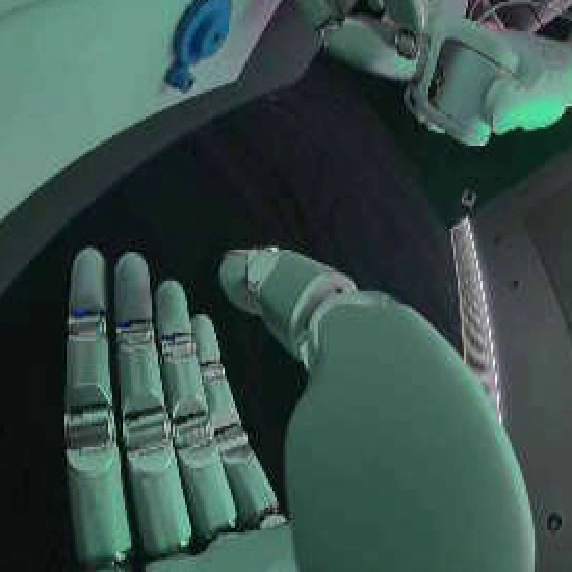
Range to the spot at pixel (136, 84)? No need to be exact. Around 19cm.
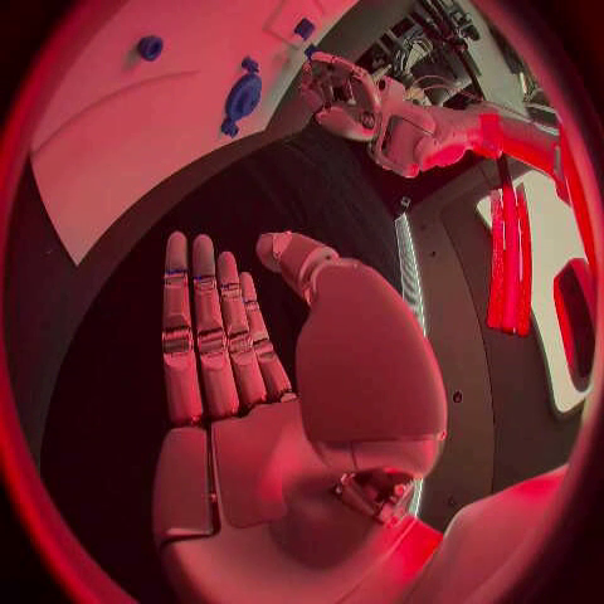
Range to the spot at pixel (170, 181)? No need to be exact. Around 16cm.
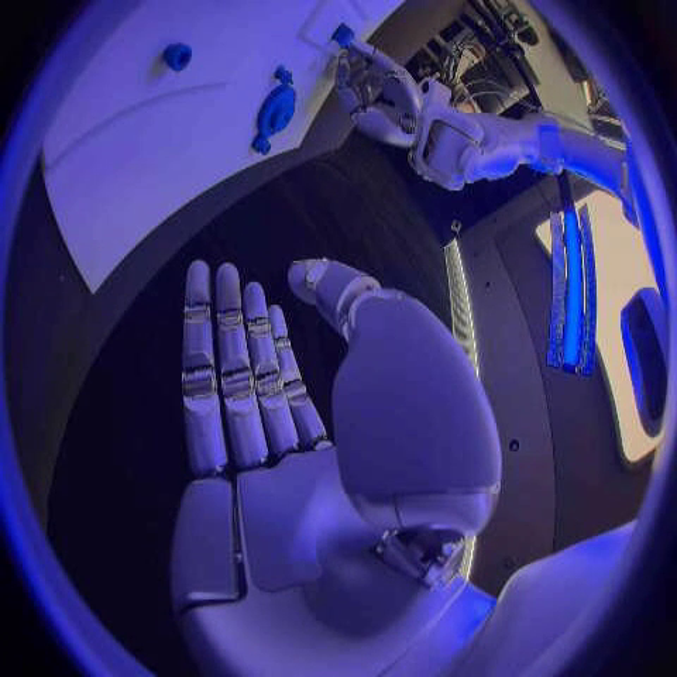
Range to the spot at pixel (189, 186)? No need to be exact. Around 14cm.
